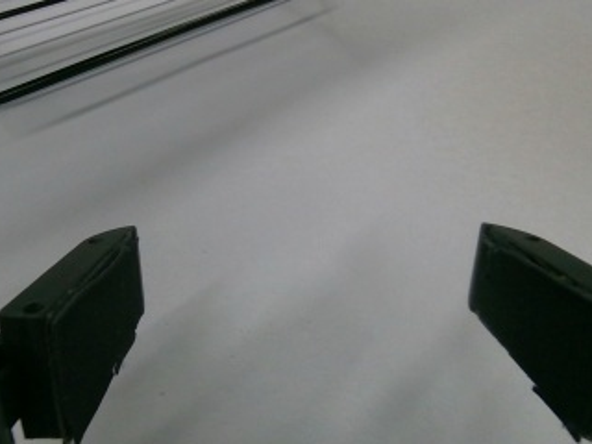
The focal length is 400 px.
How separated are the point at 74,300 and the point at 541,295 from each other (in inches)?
3.22

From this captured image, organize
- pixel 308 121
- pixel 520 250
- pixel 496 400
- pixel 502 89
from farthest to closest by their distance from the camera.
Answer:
pixel 502 89
pixel 308 121
pixel 496 400
pixel 520 250

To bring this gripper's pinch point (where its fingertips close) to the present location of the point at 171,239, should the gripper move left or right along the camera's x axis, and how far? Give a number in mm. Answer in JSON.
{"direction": "left", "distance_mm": 44}

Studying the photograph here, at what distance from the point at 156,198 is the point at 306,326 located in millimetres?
71

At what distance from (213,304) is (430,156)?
0.363ft

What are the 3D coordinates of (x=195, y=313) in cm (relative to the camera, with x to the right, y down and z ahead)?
(-3.1, 2.8, 12.2)

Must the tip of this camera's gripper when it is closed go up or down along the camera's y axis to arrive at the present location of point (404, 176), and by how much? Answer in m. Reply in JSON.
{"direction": "up", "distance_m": 0.026}

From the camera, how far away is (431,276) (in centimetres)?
14.1

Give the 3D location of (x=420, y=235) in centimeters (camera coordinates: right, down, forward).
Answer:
(4.5, 0.5, 15.0)

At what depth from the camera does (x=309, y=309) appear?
0.128 metres

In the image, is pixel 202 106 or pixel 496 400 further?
pixel 202 106

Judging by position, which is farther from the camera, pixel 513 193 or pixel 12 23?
pixel 12 23

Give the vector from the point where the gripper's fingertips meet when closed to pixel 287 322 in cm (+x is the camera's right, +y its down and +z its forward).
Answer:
(-0.3, 2.4, 1.1)

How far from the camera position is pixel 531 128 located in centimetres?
19.4

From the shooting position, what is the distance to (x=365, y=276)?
13.8 centimetres

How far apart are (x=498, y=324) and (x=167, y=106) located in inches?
5.90

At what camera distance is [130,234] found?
0.086m

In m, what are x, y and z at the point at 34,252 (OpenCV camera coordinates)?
(-0.087, 0.010, 0.126)

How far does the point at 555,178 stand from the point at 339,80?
0.341 feet

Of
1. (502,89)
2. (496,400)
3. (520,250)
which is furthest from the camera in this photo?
(502,89)

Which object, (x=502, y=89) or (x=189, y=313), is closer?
(x=189, y=313)

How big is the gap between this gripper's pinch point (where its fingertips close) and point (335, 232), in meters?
0.035

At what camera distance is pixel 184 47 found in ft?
0.652

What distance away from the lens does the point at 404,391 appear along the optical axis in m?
0.118

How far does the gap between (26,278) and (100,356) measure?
71mm

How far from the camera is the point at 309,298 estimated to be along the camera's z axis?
130 millimetres

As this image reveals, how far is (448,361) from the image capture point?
0.408 ft
